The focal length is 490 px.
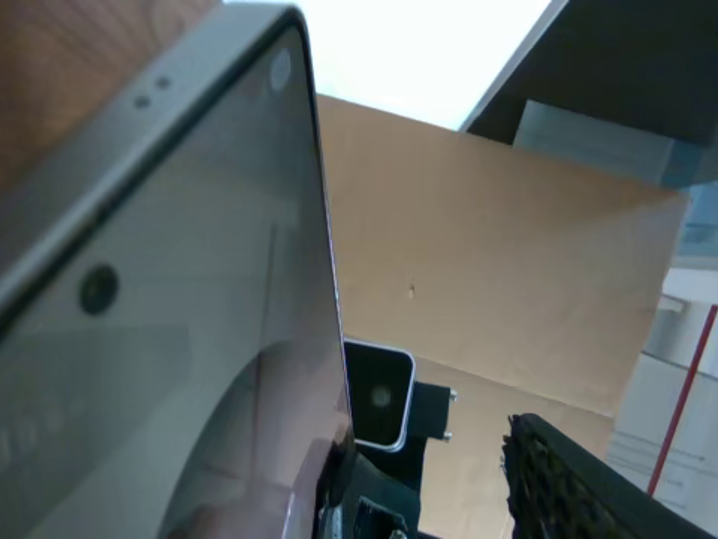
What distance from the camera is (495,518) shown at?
886 millimetres

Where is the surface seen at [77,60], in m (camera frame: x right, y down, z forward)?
(-0.229, -0.169, 0.380)

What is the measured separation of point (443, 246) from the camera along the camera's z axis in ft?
2.88

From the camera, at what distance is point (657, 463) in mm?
2816

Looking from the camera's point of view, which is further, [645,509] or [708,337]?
[708,337]

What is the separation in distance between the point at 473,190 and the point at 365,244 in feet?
0.70

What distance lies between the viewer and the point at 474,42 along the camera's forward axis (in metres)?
0.58

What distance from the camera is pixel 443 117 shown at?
0.85 meters

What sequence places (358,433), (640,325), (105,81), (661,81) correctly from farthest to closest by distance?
(640,325), (661,81), (105,81), (358,433)

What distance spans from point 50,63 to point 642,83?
82.3 centimetres

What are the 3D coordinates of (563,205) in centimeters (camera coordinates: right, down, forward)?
(35.3, -11.1, 86.0)

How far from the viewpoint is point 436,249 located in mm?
880

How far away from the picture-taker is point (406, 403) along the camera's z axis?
7.79 inches

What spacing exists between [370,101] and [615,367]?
0.63 m

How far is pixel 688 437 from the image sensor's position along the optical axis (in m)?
2.80

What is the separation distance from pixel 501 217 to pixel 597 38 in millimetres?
307

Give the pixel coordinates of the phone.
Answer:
(153, 331)

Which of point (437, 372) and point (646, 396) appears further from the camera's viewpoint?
point (646, 396)
